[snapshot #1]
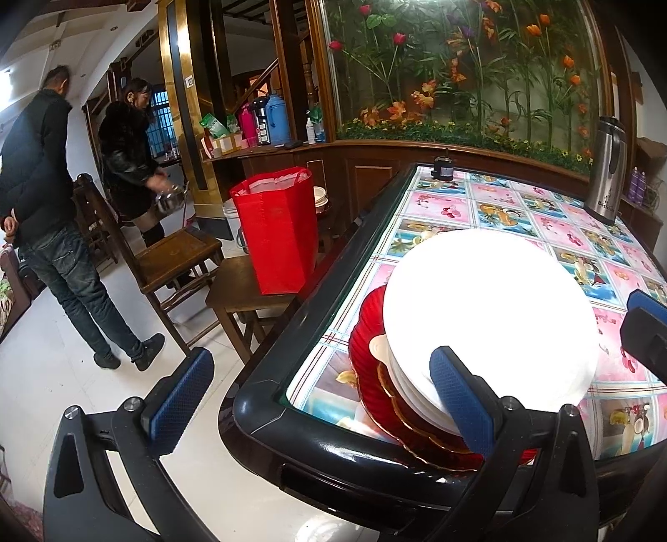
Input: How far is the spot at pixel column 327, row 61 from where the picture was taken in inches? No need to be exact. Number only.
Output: 45
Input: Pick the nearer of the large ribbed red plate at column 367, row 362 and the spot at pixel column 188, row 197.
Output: large ribbed red plate at column 367, row 362
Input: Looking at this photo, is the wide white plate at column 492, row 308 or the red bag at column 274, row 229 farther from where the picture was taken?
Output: red bag
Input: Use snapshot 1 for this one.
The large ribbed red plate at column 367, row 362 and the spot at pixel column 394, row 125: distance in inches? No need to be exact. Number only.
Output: 58
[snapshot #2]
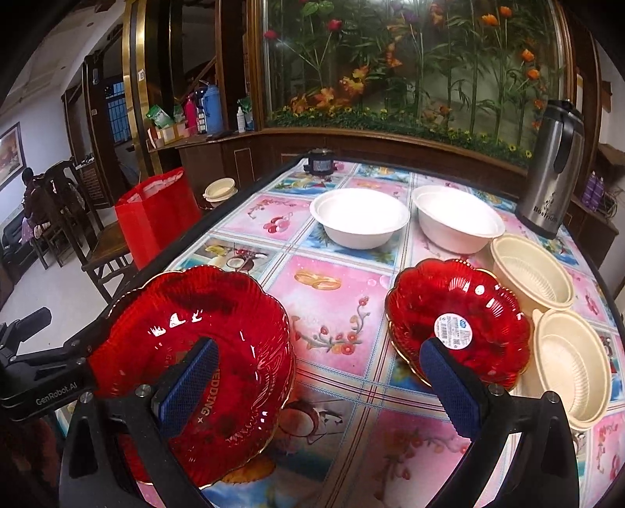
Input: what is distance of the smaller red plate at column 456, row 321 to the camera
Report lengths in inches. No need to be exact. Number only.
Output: 8
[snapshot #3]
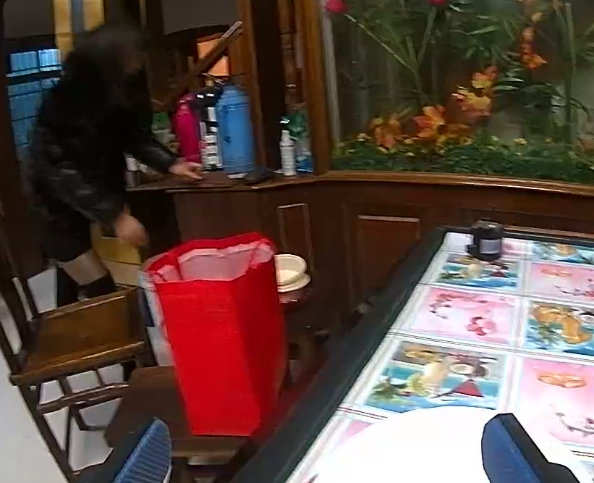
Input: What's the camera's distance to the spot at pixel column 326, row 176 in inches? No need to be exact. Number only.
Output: 64
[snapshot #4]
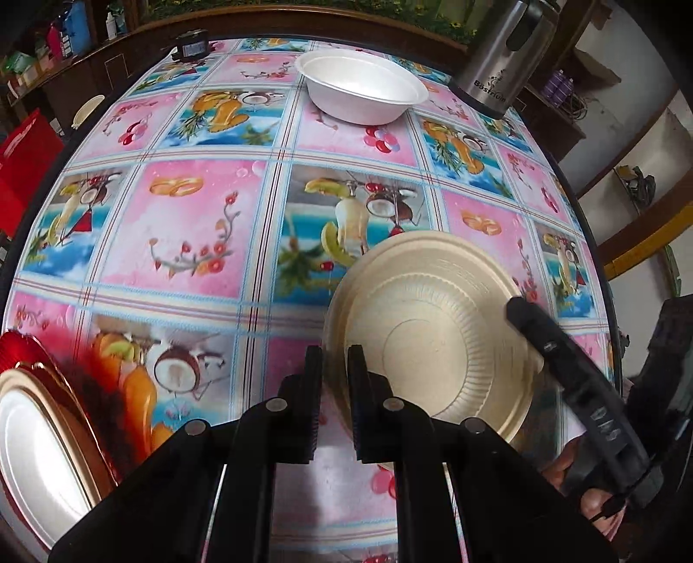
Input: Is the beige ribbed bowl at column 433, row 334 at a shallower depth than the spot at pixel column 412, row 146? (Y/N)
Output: Y
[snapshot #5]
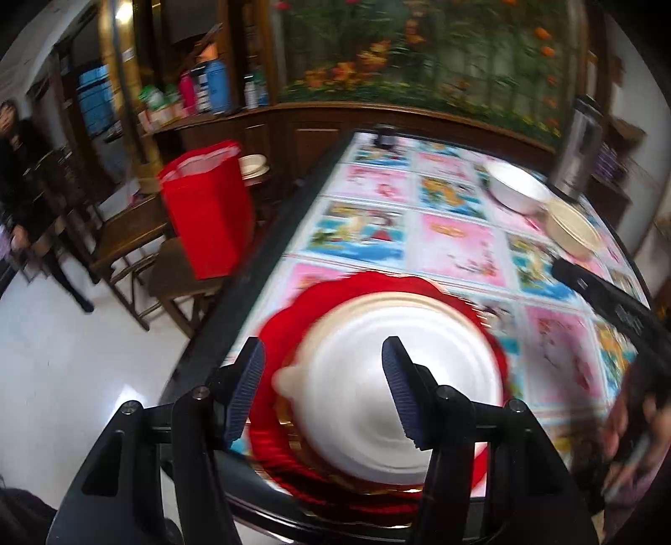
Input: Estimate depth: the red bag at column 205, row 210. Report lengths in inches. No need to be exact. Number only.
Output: 21
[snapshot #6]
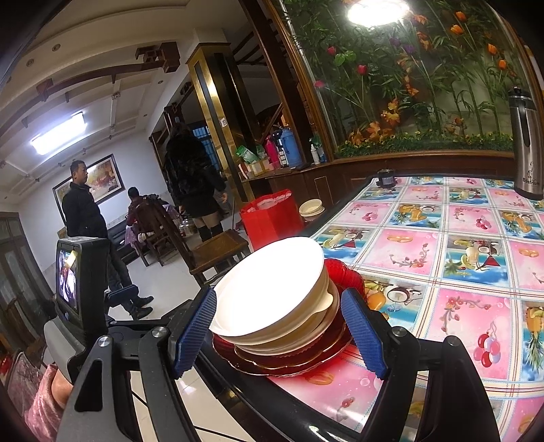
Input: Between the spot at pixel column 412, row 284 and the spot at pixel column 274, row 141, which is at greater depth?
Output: spot at pixel column 274, row 141
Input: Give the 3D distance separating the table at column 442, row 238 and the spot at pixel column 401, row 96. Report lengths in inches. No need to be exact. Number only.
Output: 49
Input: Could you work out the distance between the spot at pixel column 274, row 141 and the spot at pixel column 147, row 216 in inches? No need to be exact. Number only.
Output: 86
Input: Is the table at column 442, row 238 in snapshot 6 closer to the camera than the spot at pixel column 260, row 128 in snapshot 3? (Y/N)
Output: Y
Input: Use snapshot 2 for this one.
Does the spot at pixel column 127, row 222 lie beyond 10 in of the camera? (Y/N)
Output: Y
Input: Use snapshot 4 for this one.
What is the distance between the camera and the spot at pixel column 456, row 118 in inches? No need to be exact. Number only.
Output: 13
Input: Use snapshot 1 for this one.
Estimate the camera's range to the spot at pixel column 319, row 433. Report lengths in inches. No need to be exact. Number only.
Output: 6
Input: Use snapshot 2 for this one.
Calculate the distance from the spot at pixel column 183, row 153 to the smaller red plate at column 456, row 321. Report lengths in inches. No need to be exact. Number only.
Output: 70
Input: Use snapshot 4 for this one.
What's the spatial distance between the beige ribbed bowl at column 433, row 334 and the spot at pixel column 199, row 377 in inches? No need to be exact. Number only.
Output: 6
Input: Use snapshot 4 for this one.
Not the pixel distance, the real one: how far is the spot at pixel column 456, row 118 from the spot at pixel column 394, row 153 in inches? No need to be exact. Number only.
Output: 7
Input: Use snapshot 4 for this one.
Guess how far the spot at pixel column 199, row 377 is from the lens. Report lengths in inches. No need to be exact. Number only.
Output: 6
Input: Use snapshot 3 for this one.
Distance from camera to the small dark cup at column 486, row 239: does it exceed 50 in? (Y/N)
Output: N
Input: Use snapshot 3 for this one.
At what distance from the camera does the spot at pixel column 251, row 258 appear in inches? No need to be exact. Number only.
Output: 31
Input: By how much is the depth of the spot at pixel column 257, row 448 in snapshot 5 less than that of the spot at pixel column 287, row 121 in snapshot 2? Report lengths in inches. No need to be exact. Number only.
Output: 43
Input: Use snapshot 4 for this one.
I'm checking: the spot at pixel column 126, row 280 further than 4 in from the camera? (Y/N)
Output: Y
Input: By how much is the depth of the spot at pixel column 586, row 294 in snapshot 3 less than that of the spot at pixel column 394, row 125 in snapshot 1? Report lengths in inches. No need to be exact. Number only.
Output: 28
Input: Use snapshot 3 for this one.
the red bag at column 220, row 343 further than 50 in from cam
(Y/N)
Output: N
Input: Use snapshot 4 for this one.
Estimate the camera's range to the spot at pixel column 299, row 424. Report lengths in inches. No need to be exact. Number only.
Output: 3
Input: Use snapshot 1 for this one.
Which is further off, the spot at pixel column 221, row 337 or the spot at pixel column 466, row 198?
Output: spot at pixel column 221, row 337
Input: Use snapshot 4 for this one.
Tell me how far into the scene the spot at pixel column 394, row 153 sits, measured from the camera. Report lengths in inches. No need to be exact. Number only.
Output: 10
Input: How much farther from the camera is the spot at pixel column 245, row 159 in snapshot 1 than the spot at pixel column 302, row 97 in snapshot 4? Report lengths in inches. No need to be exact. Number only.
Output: 51
